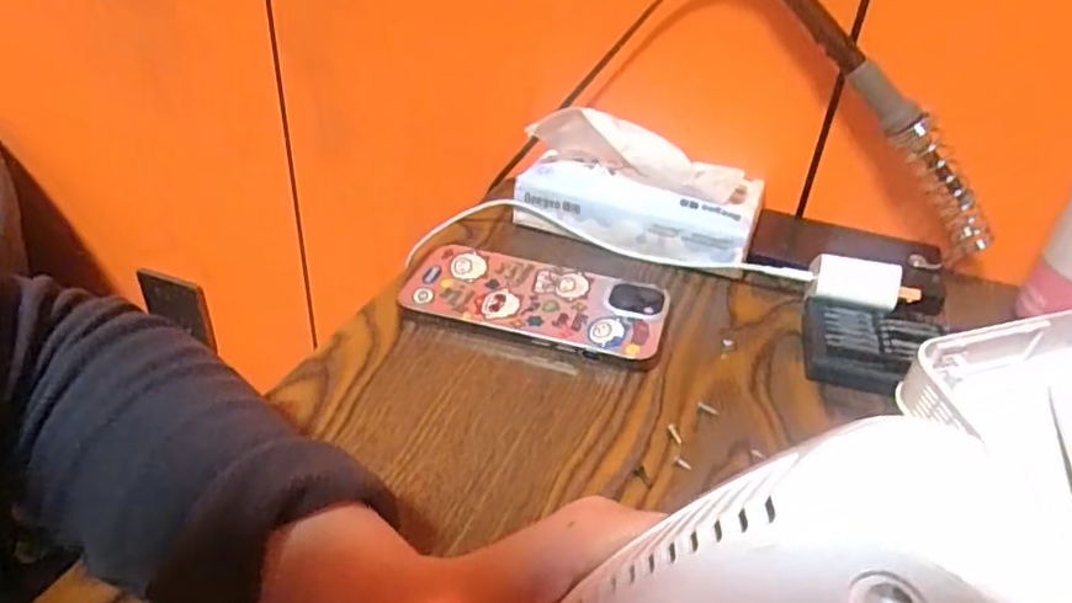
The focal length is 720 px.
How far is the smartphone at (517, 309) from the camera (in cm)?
41.6
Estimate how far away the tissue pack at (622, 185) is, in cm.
47.2
